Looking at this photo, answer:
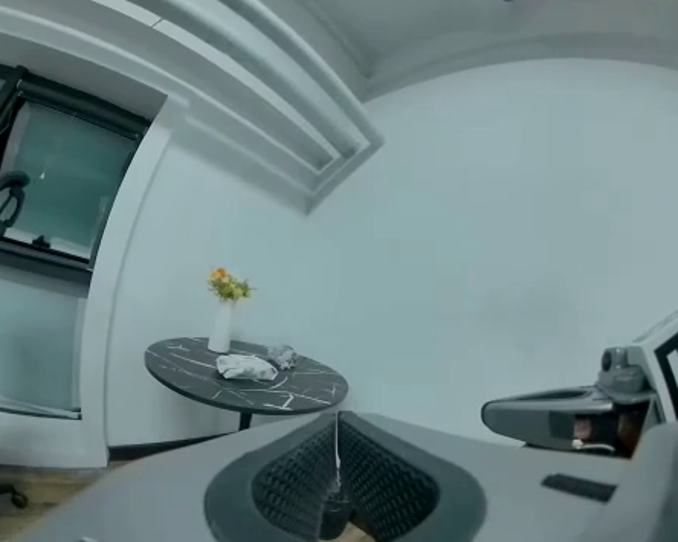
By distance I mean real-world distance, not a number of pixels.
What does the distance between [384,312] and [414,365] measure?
27.3cm

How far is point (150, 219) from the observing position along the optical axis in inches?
34.89

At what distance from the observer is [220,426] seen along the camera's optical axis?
3.555ft

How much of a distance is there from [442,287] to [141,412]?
59.81 inches

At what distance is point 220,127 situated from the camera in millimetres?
1116

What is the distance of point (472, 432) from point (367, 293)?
0.744 m

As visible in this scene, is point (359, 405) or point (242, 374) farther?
point (359, 405)

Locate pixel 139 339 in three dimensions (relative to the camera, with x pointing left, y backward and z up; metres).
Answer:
(0.923, -0.832, -0.285)

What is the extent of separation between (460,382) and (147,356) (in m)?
1.102

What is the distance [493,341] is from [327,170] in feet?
4.806

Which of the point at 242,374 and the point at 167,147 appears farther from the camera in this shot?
the point at 167,147

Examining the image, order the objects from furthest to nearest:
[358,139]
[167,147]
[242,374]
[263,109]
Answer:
1. [358,139]
2. [263,109]
3. [167,147]
4. [242,374]

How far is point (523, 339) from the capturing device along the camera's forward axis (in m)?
0.642

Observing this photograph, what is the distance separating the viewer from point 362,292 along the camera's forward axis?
3.675 feet

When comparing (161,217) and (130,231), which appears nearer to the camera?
(130,231)

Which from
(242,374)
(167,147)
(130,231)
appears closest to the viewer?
(242,374)

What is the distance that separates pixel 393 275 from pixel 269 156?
1.056 m

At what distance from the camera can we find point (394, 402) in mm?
842

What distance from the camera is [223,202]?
116.3 cm

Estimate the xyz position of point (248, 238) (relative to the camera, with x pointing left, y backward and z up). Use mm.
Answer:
(518, -1281, 192)

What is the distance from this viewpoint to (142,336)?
0.844 metres

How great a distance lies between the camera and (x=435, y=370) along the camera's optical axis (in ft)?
2.608

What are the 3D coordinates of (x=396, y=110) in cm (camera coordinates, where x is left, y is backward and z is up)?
(-36.4, -136.0, 105.1)
